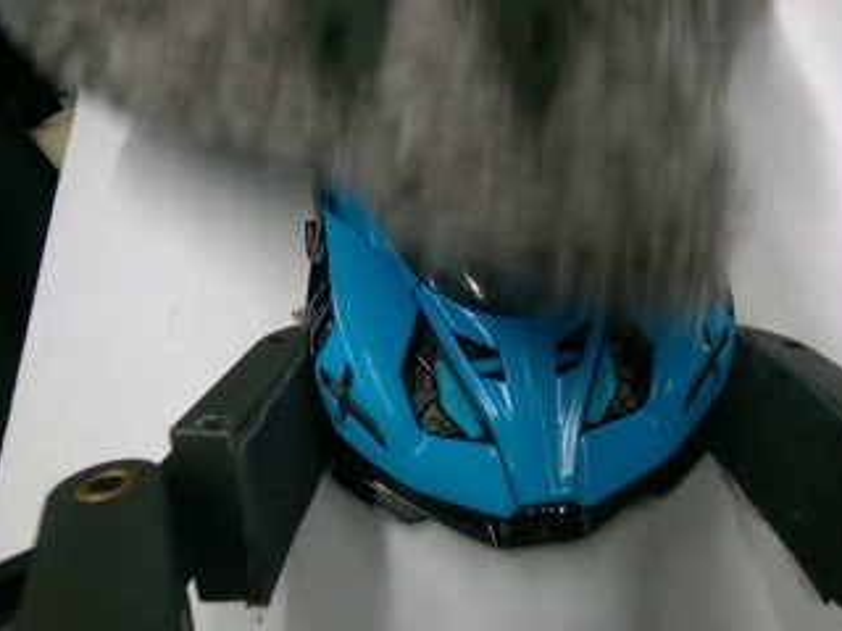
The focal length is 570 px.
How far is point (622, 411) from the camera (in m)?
0.071
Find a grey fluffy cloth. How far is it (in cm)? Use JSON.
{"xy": [511, 116], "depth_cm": 6.7}
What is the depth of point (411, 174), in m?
0.067
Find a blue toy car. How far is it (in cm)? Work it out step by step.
Pixel: (517, 403)
Edge pixels: (309, 337), (686, 443)
Size in the image = √((686 − 309)² + (443 − 337)²) = 392 px
Real size ≈ 5.2 cm
Distance = focal length × real size / size in the image = 570 × 5.2 / 392 = 7.6 cm
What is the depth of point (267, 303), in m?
0.115
